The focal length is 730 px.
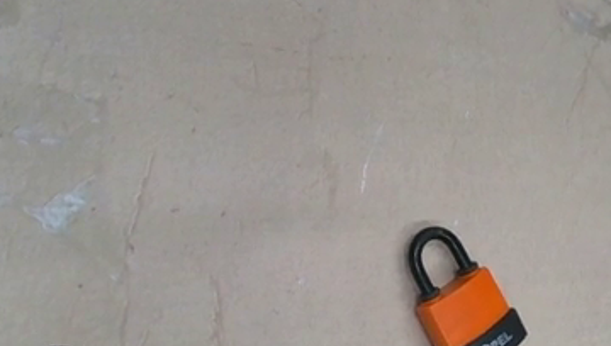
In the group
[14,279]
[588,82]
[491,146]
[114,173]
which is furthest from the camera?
[588,82]

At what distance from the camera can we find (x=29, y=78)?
0.294 metres

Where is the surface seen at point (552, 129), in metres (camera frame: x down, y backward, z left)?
(-0.023, -0.411, -0.137)

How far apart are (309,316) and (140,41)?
142mm

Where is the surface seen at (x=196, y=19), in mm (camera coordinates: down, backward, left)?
(-67, -328, 48)

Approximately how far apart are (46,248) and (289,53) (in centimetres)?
14.1

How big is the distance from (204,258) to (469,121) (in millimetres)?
162

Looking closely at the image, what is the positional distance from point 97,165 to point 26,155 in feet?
0.091

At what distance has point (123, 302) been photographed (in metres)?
0.296

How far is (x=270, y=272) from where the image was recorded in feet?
1.070

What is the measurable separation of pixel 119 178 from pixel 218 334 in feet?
0.257

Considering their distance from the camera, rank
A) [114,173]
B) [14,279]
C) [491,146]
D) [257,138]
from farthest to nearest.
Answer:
[491,146]
[257,138]
[114,173]
[14,279]

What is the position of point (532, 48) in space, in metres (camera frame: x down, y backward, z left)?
(-0.068, -0.413, -0.125)

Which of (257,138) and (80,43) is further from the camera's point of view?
(257,138)

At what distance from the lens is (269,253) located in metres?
0.327

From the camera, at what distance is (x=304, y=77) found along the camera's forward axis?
0.348 meters

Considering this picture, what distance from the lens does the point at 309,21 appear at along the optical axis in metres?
0.353

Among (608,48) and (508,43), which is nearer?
(508,43)

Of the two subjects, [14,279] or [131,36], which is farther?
[131,36]

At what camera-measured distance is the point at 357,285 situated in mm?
344

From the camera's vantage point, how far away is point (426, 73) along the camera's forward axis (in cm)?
37.9

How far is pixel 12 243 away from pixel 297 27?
161mm

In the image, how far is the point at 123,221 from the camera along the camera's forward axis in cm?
30.1
